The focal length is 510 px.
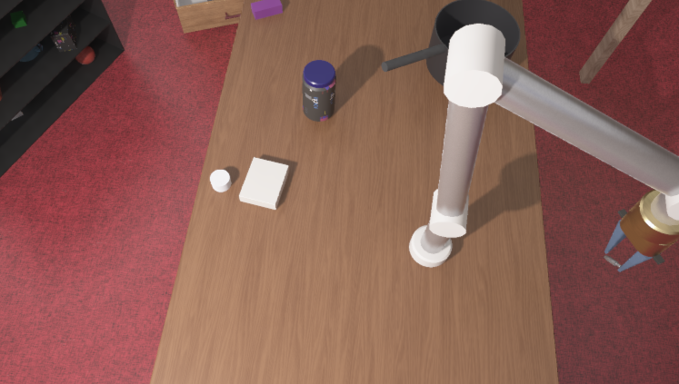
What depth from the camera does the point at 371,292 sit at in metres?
1.01

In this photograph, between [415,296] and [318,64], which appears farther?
[318,64]

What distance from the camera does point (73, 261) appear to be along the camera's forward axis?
1.76 m

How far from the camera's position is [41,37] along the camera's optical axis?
179.6cm

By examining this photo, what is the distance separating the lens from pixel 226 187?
3.594 feet

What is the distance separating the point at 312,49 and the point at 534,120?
0.81 metres

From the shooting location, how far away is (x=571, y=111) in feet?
1.96

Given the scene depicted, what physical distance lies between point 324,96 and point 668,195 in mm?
672

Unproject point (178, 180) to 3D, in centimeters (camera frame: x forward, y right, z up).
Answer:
(193.0, -61.9, 4.5)

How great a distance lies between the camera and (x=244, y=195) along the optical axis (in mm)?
1073

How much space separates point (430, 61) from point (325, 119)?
12.01 inches

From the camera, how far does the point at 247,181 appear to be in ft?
3.57

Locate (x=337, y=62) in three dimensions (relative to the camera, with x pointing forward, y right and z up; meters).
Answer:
(1.288, -0.006, 0.328)

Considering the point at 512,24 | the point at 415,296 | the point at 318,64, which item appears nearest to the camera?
the point at 415,296

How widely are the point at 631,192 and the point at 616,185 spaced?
0.190ft

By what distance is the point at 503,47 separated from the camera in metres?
0.58

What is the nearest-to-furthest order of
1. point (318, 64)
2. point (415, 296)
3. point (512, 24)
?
point (415, 296), point (318, 64), point (512, 24)

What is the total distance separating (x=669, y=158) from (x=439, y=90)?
26.48 inches

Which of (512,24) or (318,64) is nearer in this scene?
(318,64)

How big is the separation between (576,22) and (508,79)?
2161 mm

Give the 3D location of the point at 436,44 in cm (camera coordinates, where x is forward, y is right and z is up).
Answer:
(120.2, 22.6, 34.4)

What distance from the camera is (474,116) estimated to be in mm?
630
